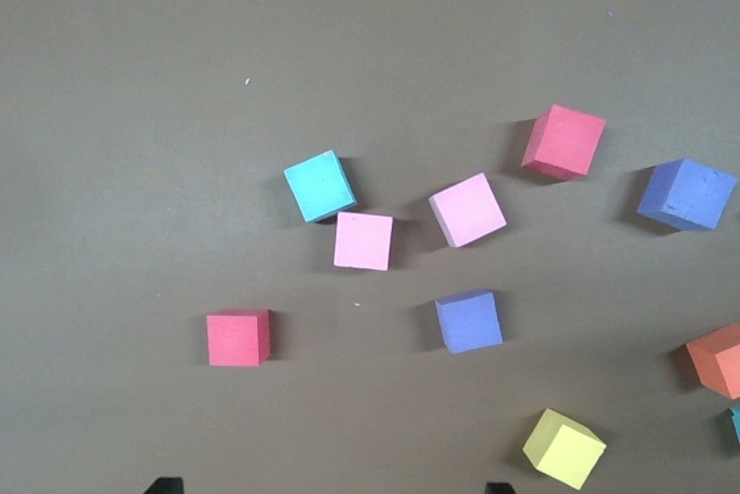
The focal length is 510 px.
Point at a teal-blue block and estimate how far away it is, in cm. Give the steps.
Pixel: (317, 181)
Edge pixels: (308, 160), (332, 215)
Size in pixels = √((332 - 308)² + (215 - 160)²) = 60 px
Physical size ≈ 6.4 cm
Distance = focal length · physical size / size in pixels = 510 · 6.4 / 60 = 54.4 cm
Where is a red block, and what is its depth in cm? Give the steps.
Pixel: (238, 333)
Edge pixels: (238, 309), (238, 365)
Size in pixels = 365 - 309 = 56 px
Physical size ≈ 6.4 cm
Distance = focal length · physical size / size in pixels = 510 · 6.4 / 56 = 58.3 cm
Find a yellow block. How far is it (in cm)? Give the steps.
Pixel: (561, 448)
Edge pixels: (548, 474), (578, 423)
Size in pixels = √((578 - 548)² + (474 - 423)²) = 59 px
Physical size ≈ 7.1 cm
Distance = focal length · physical size / size in pixels = 510 · 7.1 / 59 = 61.4 cm
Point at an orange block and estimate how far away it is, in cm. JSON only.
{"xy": [736, 362], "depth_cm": 57.1}
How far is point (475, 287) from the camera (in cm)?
62.8
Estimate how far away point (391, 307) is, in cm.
63.5
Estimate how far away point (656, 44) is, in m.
0.578
